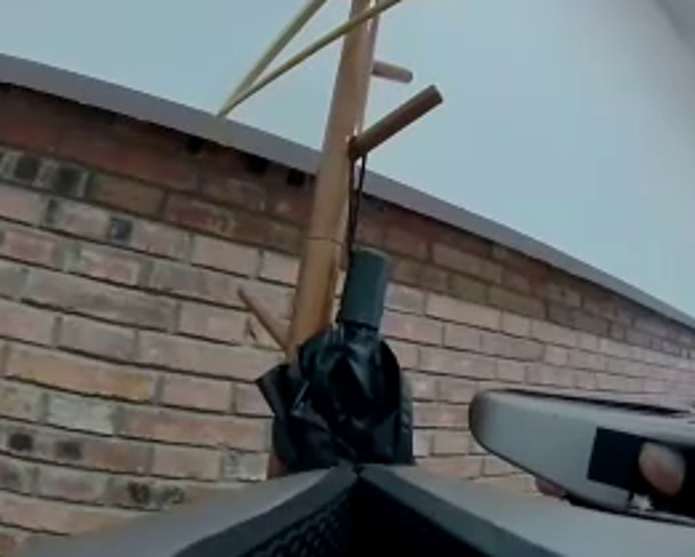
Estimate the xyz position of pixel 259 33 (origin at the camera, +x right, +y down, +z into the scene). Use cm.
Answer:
(-13.8, -38.7, 56.9)

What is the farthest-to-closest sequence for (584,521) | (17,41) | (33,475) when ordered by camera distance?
(33,475)
(17,41)
(584,521)

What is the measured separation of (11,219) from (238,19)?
18.44 inches

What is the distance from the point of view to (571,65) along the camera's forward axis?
39.71 inches

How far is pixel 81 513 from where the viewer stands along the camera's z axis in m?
0.51

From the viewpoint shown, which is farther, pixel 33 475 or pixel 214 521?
pixel 33 475

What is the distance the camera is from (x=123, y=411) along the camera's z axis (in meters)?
0.56

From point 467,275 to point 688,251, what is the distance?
3.815 ft

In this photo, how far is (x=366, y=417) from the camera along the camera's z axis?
24.6 centimetres

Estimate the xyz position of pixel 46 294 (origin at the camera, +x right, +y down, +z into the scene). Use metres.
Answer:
(-0.456, 0.024, 0.525)

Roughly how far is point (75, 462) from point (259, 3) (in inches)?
30.81

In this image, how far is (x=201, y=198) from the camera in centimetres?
64.7

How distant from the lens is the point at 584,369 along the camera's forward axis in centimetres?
110.2

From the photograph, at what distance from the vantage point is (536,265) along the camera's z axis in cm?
102.9

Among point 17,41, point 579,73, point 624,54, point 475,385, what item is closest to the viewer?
point 17,41

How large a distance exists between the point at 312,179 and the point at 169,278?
1.047 ft

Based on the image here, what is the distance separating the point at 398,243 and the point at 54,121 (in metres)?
0.67

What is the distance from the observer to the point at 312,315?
31.2 centimetres

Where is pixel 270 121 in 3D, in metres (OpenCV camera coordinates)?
(-0.114, -0.233, 0.565)

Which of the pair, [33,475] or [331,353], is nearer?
[331,353]

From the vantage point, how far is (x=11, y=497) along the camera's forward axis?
0.46m

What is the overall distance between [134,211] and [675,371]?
2.05m

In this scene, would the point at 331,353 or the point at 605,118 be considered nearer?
the point at 331,353
